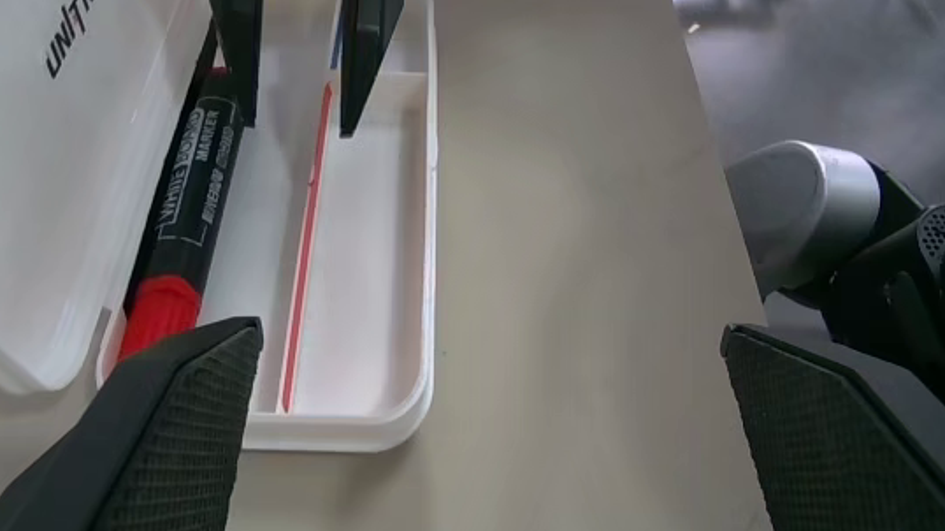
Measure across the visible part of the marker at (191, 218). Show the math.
Real size ~ 1.9 cm
Edges: (155, 210), (218, 225)
Apparent size = sqrt((218 - 155)**2 + (225 - 210)**2) = 65 px
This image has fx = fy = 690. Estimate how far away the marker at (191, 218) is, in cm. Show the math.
Distance from the camera = focal length * real size / apparent size = 690 * 1.9 / 65 = 20.2 cm
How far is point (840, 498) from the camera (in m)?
0.07
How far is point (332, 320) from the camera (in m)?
0.20
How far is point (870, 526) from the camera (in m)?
0.07
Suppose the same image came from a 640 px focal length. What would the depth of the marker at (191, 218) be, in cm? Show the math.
Distance from the camera = focal length * real size / apparent size = 640 * 1.9 / 65 = 18.7 cm
